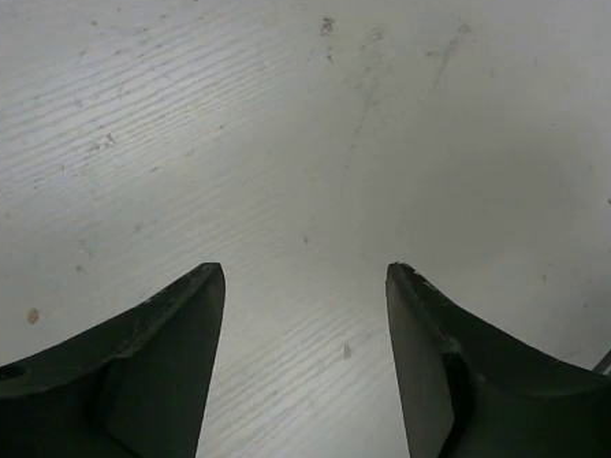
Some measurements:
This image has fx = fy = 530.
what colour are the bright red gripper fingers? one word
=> Black
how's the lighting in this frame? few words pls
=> Dim, darker toward the right
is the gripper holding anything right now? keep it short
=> No, nothing between the fingers
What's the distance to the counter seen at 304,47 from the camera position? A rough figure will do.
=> Around 0.27 meters.
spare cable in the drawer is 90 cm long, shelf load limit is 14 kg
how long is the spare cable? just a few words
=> 90 cm
